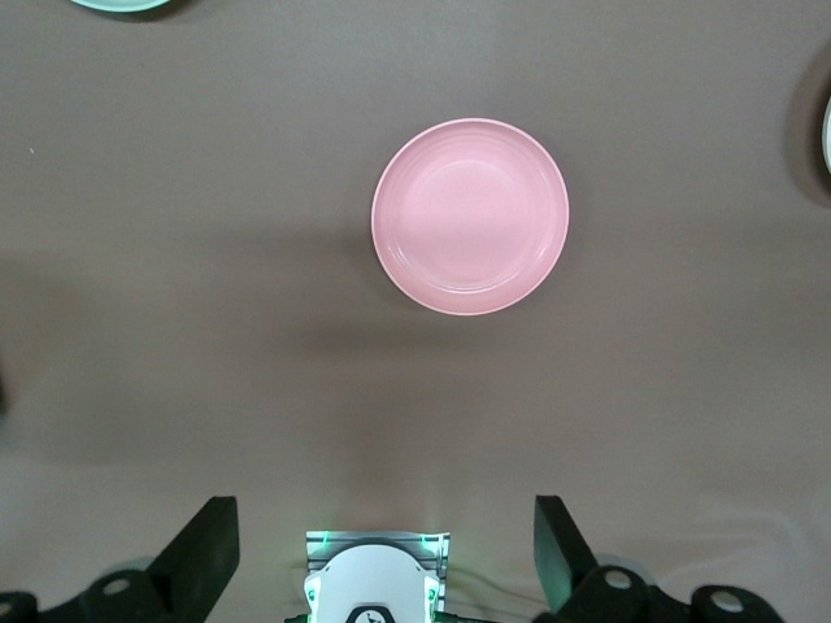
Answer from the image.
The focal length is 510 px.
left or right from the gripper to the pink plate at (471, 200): Right.
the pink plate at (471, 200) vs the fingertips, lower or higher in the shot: Higher.
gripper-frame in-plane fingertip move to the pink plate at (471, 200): Right 63 mm, up 150 mm.
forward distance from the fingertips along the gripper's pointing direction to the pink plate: 367 mm.
